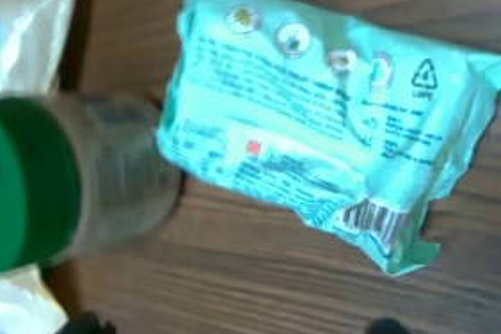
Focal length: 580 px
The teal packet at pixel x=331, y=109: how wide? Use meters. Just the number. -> 0.071
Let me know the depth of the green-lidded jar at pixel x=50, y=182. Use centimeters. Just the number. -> 19.5
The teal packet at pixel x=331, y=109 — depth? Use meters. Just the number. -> 0.191
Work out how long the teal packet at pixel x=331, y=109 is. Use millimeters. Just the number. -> 108
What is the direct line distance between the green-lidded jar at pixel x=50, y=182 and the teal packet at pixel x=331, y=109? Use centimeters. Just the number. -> 9.8
